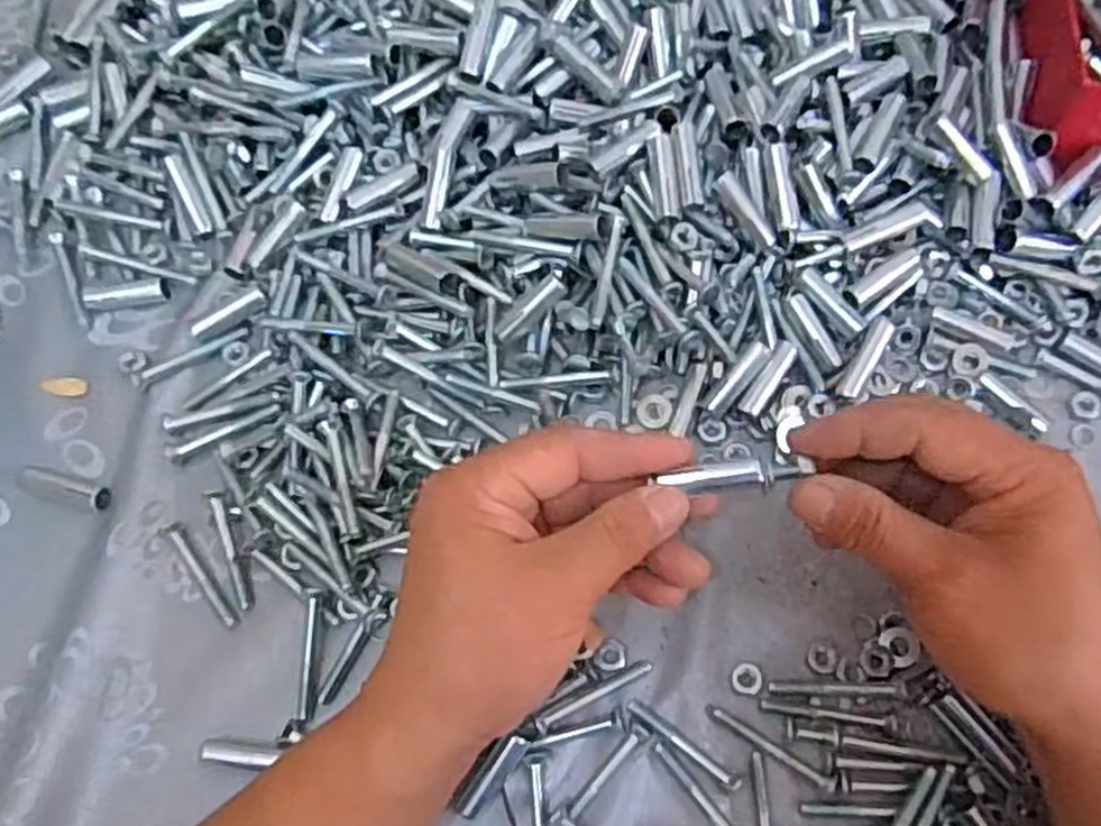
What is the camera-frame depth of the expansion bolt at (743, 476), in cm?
30.7
